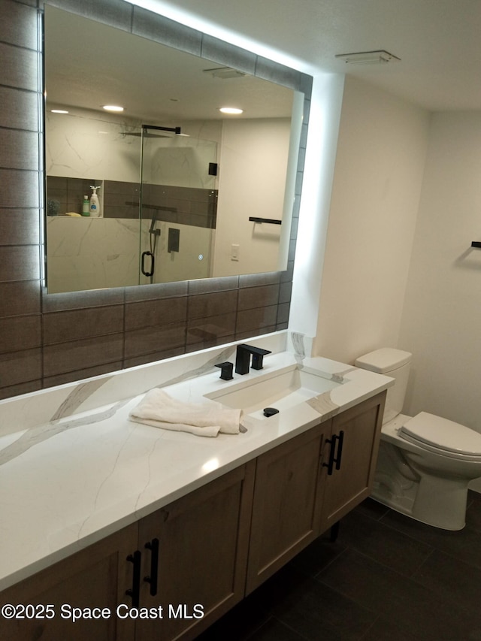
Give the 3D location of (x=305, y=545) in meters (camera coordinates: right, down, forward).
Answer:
(0.27, 0.93, 2.16)

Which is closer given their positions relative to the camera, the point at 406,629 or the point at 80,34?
the point at 80,34

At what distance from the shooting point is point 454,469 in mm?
2670

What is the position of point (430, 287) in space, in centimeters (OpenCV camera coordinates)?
(119, -21, 327)

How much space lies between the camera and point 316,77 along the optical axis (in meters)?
2.46

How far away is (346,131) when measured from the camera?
2.48 metres

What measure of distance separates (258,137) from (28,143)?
109cm

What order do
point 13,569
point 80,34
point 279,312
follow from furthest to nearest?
1. point 279,312
2. point 80,34
3. point 13,569

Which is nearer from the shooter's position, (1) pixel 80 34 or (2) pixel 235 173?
(1) pixel 80 34

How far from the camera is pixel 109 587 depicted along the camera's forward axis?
1357 mm

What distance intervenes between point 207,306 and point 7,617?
1409 millimetres

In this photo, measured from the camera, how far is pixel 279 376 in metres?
2.50

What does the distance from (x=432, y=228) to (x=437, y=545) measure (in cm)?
182

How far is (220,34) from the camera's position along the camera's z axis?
1955 mm

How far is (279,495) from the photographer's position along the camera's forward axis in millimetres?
1922

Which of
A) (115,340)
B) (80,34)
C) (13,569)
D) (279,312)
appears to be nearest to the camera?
(13,569)

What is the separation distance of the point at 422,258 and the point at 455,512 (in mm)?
1493

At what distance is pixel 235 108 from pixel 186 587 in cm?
181

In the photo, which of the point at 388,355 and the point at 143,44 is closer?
the point at 143,44

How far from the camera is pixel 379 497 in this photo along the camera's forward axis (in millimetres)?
3033

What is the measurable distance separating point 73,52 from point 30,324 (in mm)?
848

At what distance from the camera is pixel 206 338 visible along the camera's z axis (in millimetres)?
2334

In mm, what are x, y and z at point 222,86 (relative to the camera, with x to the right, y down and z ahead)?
(-71, -944, 2107)
